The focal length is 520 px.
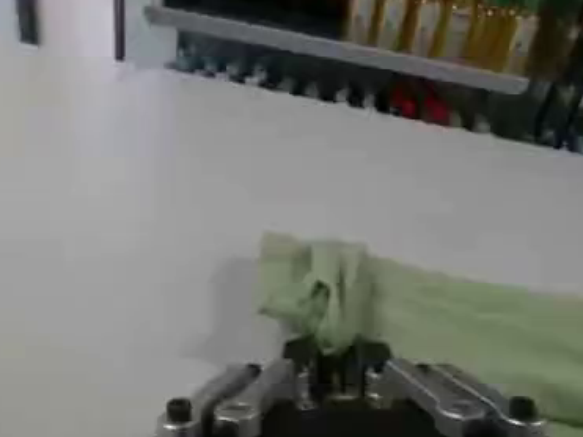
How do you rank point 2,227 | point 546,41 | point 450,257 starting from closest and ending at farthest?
point 2,227 < point 450,257 < point 546,41

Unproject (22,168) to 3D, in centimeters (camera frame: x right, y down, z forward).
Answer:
(-16.7, -3.1, 32.6)

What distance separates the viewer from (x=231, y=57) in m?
1.411

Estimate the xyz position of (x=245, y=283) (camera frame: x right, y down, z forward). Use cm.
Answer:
(-2.3, 3.3, 26.2)

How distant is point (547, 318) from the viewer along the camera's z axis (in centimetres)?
26.9

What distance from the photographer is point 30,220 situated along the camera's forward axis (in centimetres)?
28.0

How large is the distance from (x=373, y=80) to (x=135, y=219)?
3.965 ft

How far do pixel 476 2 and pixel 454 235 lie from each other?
983 mm

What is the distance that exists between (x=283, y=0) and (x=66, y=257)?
1053 mm

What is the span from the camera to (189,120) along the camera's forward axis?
1.425ft

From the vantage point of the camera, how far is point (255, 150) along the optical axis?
404 millimetres

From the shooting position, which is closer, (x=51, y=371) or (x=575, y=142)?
(x=51, y=371)

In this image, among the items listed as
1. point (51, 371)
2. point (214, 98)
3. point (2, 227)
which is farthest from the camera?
point (214, 98)

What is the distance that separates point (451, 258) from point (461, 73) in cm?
95.1

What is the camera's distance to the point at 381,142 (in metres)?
0.461

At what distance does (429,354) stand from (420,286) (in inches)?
1.79

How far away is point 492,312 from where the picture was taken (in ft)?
0.878

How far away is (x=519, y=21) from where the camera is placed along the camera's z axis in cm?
112.3

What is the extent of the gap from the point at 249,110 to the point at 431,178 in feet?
0.582

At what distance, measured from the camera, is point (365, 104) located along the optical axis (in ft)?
4.236

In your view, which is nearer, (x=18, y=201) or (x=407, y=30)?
(x=18, y=201)

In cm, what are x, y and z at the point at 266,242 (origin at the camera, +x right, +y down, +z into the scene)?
(-1.4, 1.4, 29.1)

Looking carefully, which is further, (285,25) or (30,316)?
(285,25)
